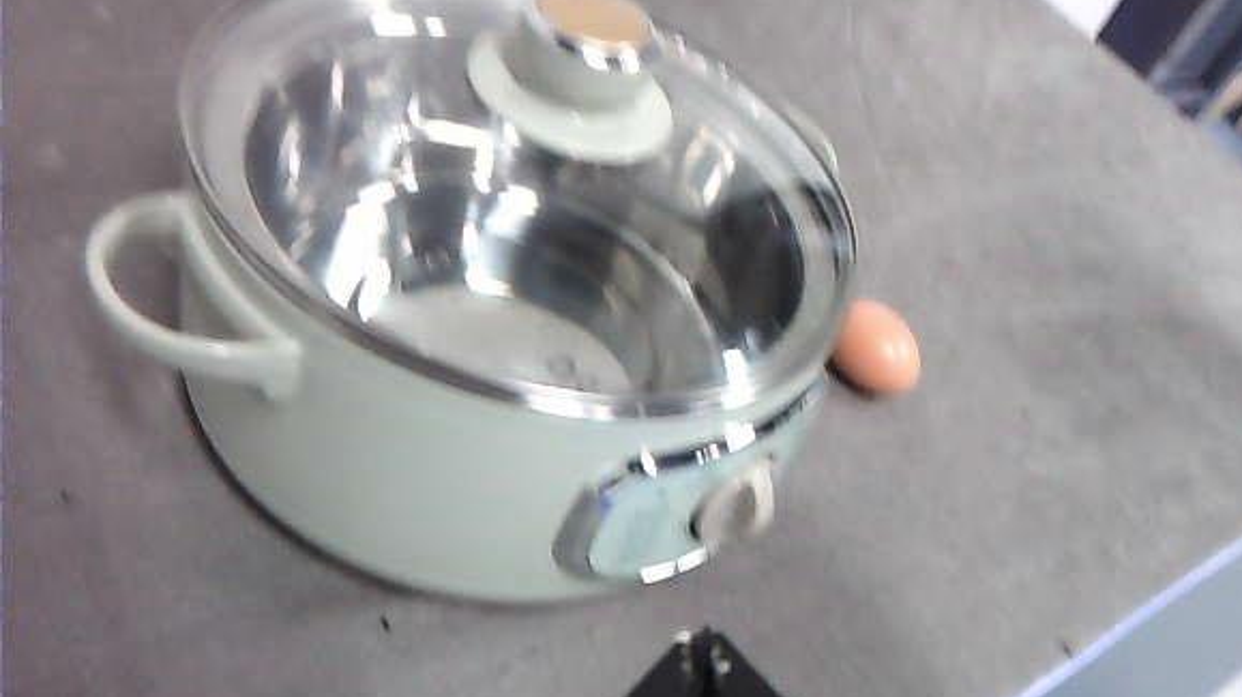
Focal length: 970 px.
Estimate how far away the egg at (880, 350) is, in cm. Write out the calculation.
Physical span ≈ 4.7 cm
Endpoints: (866, 388), (895, 314)
Apparent span = √((895 - 866)² + (388 - 314)²) = 79 px
Distance = focal length · physical span / apparent span = 970 · 4.7 / 79 = 57.7 cm
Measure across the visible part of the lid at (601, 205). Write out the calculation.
Physical span ≈ 23.7 cm
Endpoints: (182, 87), (849, 275)
Apparent span = √((849 - 182)² + (275 - 87)²) = 693 px
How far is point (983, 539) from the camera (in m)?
0.510
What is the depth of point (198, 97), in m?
0.310
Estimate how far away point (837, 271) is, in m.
0.382
